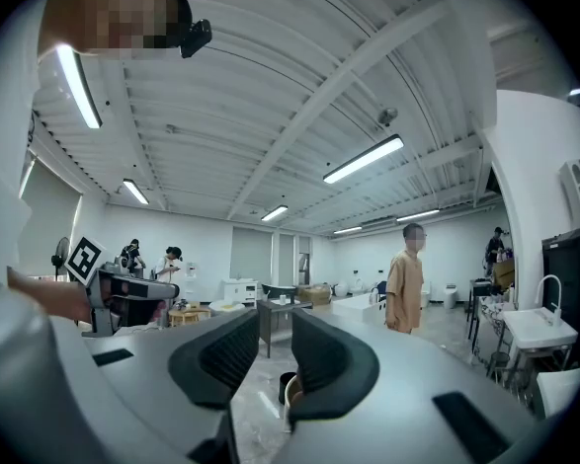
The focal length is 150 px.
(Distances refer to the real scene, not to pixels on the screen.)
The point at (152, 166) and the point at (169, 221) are 2.26 m apart.
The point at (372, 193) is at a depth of 3.27 m.
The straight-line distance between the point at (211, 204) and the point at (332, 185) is 3.17 m.
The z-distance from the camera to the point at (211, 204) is 3.80 m.
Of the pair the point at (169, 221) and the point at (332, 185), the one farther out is the point at (169, 221).
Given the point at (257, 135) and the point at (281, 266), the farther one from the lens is the point at (281, 266).
